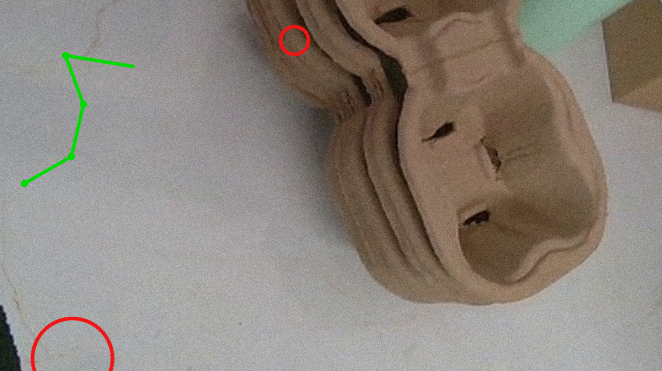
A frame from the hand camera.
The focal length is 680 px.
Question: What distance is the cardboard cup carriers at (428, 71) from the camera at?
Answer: 293 mm

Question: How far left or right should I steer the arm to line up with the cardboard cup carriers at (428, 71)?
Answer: right: 38 mm

